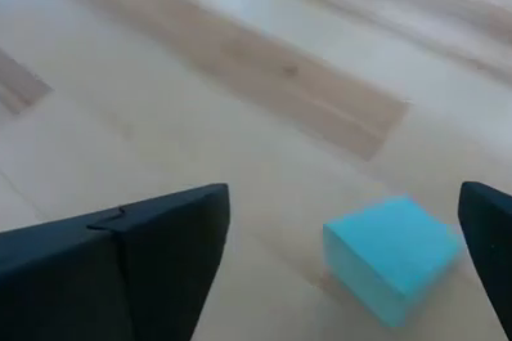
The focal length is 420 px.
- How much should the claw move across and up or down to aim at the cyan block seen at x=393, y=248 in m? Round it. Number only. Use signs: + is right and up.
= [+0.02, -0.02]
